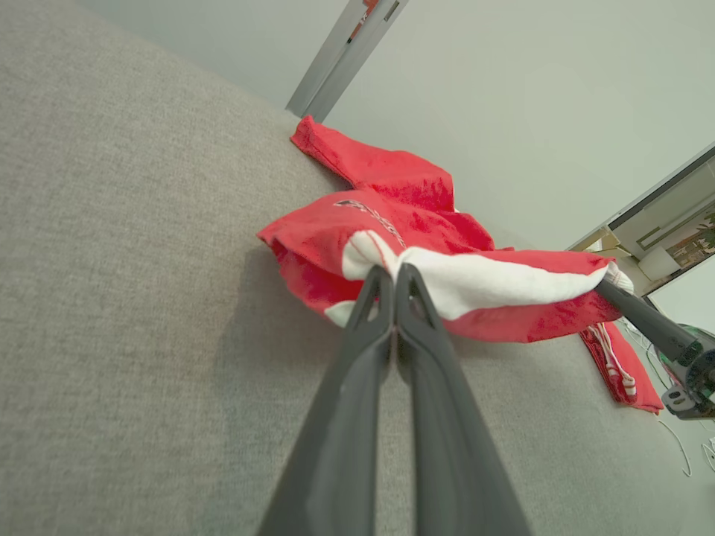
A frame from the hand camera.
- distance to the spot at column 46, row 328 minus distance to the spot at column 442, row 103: -58 cm
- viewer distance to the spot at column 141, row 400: 15 cm
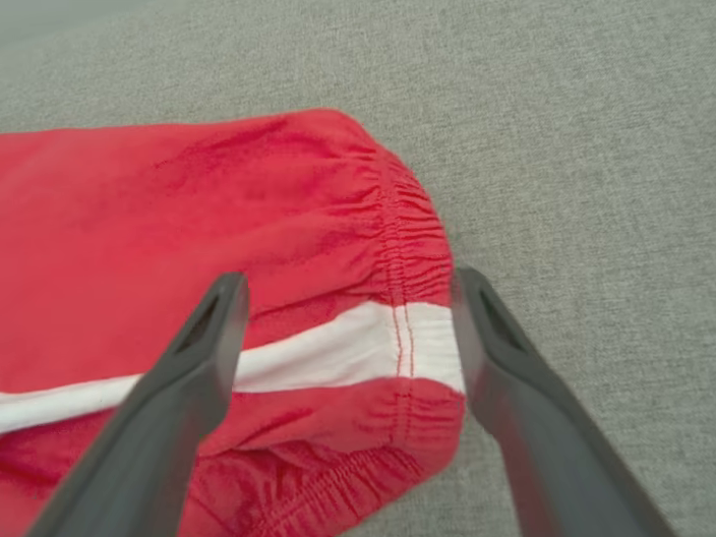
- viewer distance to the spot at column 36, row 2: 58 cm
